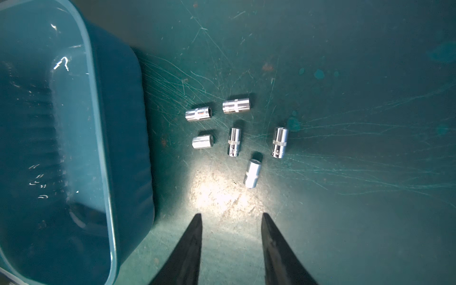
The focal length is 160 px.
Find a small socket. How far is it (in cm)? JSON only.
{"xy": [235, 132], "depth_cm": 15.5}
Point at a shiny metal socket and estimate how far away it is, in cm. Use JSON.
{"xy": [281, 133], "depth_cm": 14.4}
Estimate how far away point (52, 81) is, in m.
0.204
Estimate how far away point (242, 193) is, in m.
0.169
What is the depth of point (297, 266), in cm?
6.1
